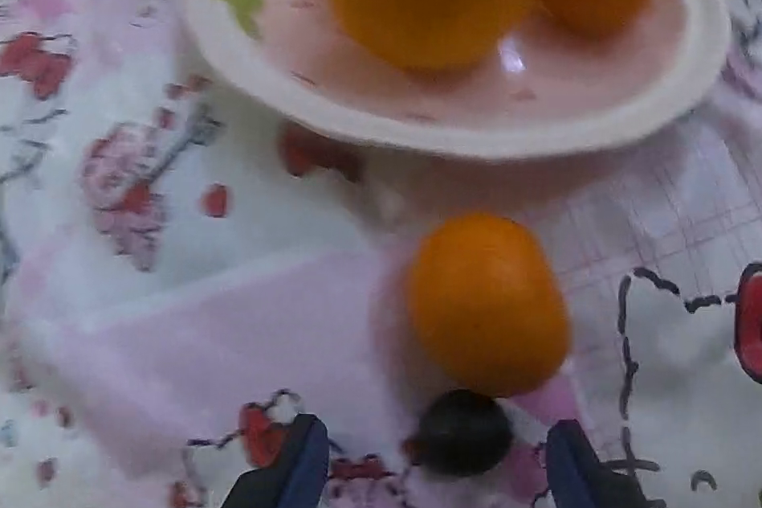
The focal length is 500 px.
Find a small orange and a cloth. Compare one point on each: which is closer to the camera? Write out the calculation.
Small orange: pixel (482, 297), depth ≈ 10.5 cm
Cloth: pixel (121, 268), depth ≈ 12.8 cm
Comparison: 10.5 < 12.8
Closer to the camera: small orange
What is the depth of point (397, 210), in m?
0.14
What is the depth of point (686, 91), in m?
0.12
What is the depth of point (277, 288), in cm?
13.2
